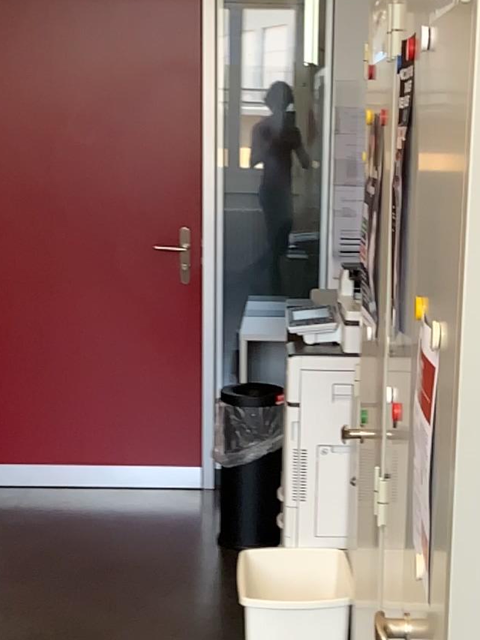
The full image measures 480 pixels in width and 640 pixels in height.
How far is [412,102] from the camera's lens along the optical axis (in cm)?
168

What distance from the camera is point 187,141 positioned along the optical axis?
196 inches

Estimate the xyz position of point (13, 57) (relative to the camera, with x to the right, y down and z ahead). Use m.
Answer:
(-0.91, -1.05, 4.97)

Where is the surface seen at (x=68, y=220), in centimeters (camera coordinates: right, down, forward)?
(-70, -41, 504)

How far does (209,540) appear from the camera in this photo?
14.8ft

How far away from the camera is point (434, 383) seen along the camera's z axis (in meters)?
1.23

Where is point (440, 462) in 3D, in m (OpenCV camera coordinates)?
(0.20, 0.14, 1.19)

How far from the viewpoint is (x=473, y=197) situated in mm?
1016

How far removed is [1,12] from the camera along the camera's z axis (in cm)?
494

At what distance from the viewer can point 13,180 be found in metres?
5.03

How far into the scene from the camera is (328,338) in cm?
324

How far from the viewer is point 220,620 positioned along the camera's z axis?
387 centimetres

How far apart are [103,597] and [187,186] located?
178 centimetres
